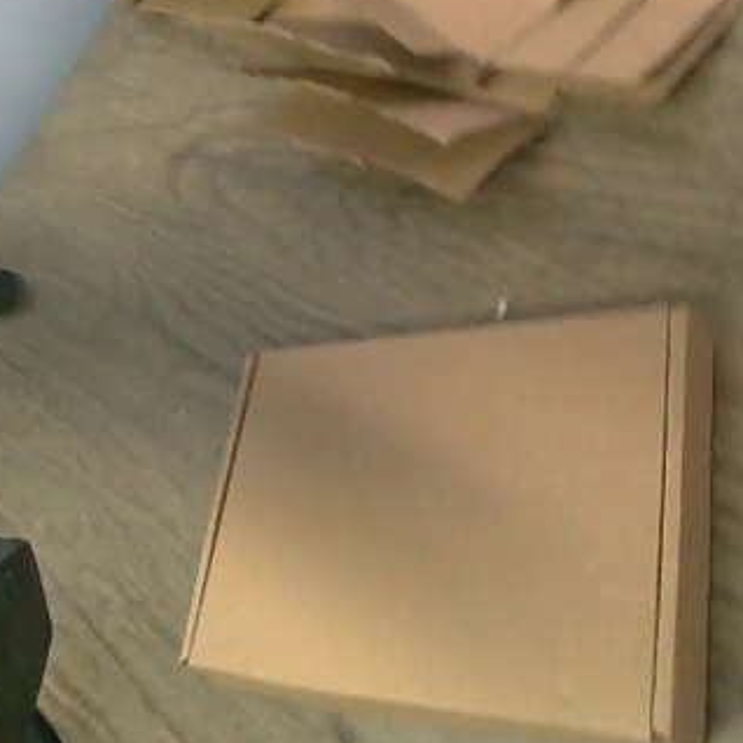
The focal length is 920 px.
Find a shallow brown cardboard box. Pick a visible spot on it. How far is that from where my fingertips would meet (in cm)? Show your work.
Where the fingertips would meet: pixel (461, 593), depth ≈ 9.5 cm
Shallow brown cardboard box: pixel (459, 531), depth ≈ 31.2 cm
Ahead = object depth − fingertip depth = 31.2 − 9.5 = 21.7 cm
Right of the fingertips ≈ 0.3 cm
Down from the fingertips ≈ 5.7 cm
Distance = √(ahead² + right² + down²) = √(21.7² + 0.3² + 5.7²) = 22.4 cm
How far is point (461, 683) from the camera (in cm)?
28.8
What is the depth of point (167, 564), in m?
0.428
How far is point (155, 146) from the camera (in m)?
0.602
